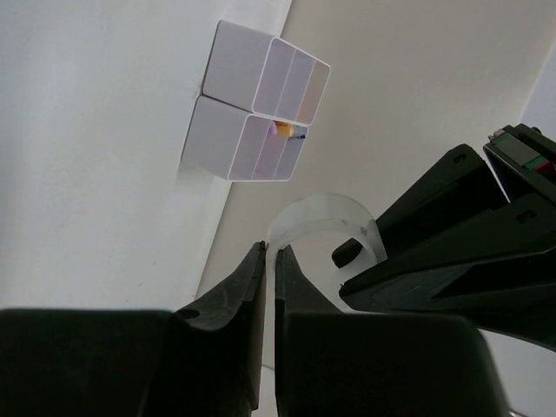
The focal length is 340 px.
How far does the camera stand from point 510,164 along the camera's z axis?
126 mm

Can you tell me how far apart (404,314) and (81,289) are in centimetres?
38.9

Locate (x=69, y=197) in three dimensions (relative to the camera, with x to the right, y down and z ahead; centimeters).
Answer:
(-17.7, -0.7, 27.7)

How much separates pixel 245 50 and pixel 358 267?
0.344 meters

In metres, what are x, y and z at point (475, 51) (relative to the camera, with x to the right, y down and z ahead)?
(0.353, -0.287, 0.627)

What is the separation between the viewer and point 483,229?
0.117 metres

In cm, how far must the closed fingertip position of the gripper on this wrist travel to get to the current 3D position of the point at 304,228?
2.7

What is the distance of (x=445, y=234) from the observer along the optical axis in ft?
0.414

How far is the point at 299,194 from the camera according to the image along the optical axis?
29.85 inches

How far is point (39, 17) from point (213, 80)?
242mm

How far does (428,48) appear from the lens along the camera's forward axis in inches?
25.30

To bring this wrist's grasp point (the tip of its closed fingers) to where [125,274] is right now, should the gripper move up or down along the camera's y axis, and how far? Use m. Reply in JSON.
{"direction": "down", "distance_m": 0.069}

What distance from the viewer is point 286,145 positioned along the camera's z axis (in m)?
0.566

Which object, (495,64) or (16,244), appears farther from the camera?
(495,64)

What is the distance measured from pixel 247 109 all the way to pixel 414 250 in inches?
13.51

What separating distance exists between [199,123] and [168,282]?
0.312 meters

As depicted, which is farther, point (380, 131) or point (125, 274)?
point (380, 131)

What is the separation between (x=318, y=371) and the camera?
0.099ft

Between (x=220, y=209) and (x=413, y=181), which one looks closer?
(x=413, y=181)

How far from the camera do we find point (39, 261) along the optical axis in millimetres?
272

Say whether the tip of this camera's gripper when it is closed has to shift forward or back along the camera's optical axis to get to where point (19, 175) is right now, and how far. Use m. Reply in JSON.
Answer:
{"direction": "forward", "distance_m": 0.074}

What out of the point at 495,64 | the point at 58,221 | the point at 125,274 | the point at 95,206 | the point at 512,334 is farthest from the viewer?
the point at 495,64

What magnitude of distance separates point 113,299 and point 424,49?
2.207 ft

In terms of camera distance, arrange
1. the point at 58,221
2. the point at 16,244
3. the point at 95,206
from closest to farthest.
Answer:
the point at 16,244 < the point at 58,221 < the point at 95,206

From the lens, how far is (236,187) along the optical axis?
78.6cm

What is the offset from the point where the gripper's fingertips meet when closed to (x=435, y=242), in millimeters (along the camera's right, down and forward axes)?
(61, -5, -23)

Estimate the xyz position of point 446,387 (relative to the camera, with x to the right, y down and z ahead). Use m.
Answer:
(0.014, 0.016, 0.029)
